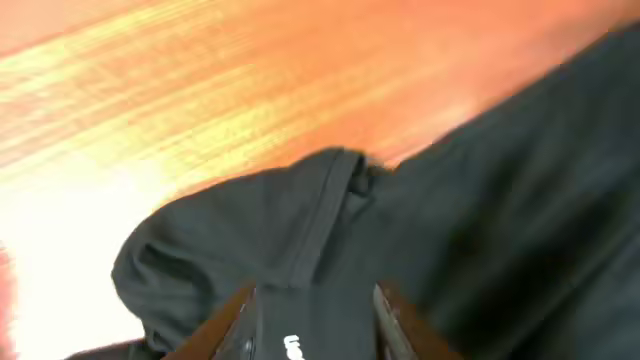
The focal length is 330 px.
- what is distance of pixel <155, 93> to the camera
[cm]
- That's 28 cm.
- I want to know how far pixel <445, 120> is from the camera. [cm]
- 29 cm.
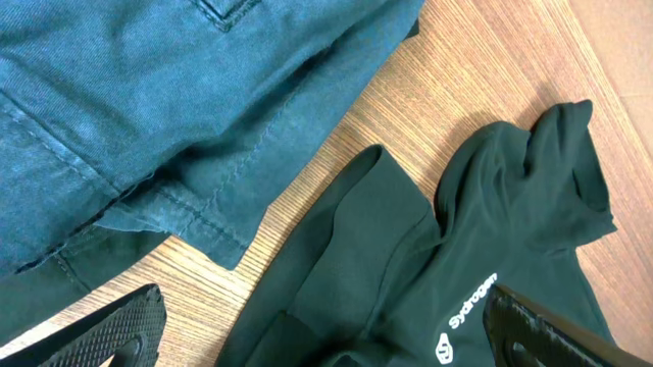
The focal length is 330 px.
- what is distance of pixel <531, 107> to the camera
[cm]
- That's 31 cm.
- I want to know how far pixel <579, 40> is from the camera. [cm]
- 33 cm.
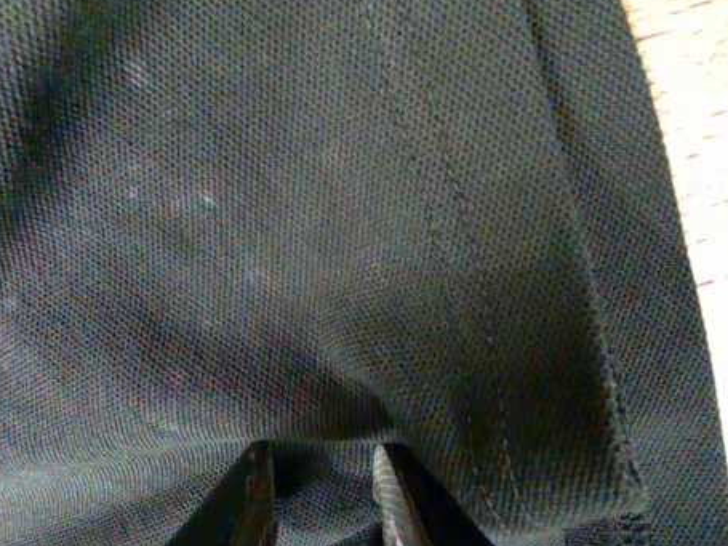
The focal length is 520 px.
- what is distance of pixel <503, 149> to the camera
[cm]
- That's 7 cm.
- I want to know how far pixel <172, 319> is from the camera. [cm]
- 8 cm.
